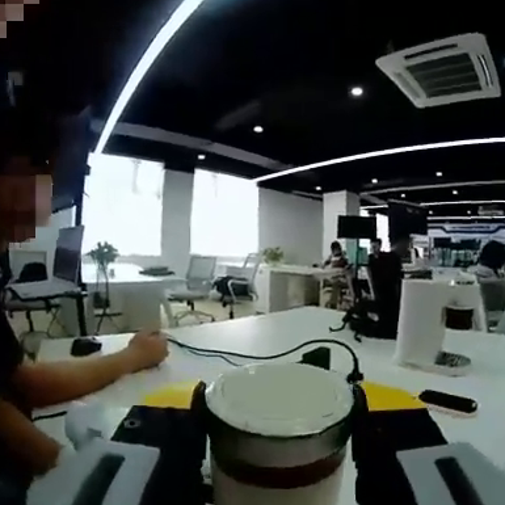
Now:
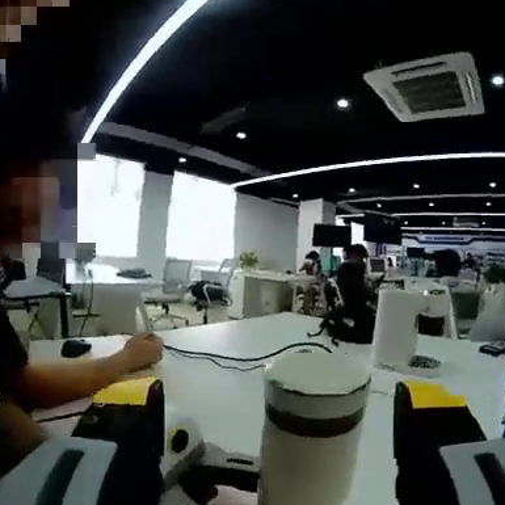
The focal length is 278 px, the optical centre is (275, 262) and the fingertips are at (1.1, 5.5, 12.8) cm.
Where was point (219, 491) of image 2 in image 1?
out of view
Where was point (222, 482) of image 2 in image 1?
[209, 499]
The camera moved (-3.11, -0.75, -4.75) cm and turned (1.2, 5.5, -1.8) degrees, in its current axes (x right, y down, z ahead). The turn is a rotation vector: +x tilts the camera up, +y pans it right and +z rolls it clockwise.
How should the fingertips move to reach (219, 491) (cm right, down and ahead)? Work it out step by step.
Match in image 1: out of view, so can't triangulate
Depth ~ 23.8 cm
Right of the camera ~ -6.6 cm
Down from the camera ~ 26.9 cm
Offset = (right, down, depth) - fingertips = (-6.6, 26.9, 23.8) - (1.1, 5.5, 12.8) = (-7.7, 21.4, 11.0) cm
Would the fingertips close on that exact spot? no
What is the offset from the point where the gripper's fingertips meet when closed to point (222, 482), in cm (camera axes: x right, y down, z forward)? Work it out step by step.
Match in image 1: (209, 499)
Lens distortion: too large to triangulate
Depth ~ 20.4 cm
Right of the camera ~ -5.2 cm
Down from the camera ~ 21.5 cm
Offset = (right, down, depth) - fingertips = (-5.2, 21.5, 20.4) - (1.1, 5.5, 12.8) = (-6.3, 16.0, 7.6) cm
Would the fingertips close on that exact spot? no
